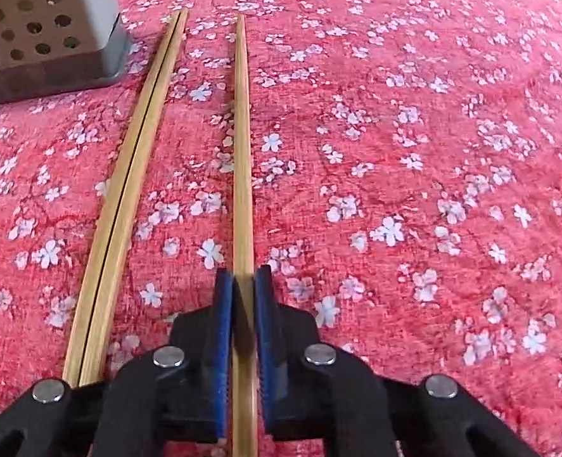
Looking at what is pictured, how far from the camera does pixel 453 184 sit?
0.156 m

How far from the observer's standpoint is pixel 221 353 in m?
0.081

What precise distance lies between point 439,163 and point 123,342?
146 millimetres

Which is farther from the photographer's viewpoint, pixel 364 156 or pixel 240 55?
pixel 240 55

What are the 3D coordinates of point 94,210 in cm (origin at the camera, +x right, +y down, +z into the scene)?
(-7.5, -0.6, 14.6)

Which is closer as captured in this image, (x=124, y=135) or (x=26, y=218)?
(x=26, y=218)

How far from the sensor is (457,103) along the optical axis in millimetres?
187

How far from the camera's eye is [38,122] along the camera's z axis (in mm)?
175

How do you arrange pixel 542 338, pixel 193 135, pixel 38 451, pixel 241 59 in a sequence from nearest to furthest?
pixel 38 451 < pixel 542 338 < pixel 193 135 < pixel 241 59

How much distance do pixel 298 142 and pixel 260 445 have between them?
12.1 centimetres

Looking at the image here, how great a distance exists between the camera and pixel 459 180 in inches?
6.19

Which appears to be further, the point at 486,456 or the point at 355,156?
the point at 355,156

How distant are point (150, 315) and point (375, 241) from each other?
84mm

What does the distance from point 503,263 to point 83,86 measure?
225 millimetres

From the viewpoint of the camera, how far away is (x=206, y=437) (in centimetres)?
6.6

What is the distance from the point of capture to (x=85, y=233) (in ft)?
0.460

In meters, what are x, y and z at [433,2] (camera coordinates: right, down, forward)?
(0.126, -0.174, 0.256)

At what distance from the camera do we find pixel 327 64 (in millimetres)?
200

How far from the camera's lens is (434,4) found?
0.254 meters

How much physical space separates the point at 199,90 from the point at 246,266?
0.102 metres

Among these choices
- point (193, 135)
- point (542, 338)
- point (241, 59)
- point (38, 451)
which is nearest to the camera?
point (38, 451)

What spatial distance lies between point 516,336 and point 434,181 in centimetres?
7.3

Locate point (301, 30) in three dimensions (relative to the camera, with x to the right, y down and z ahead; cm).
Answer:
(1.5, -12.1, 22.0)
